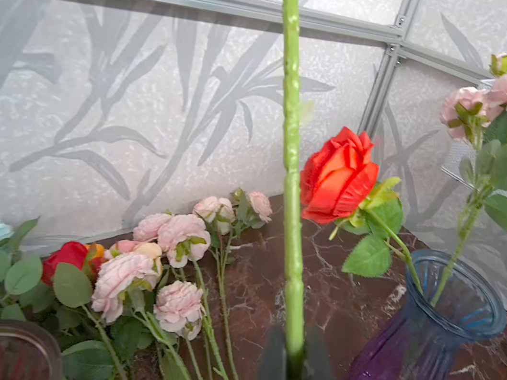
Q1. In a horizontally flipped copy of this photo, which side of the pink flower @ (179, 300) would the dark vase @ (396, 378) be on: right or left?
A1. left

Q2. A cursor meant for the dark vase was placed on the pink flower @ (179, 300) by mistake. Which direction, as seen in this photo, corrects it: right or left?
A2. right

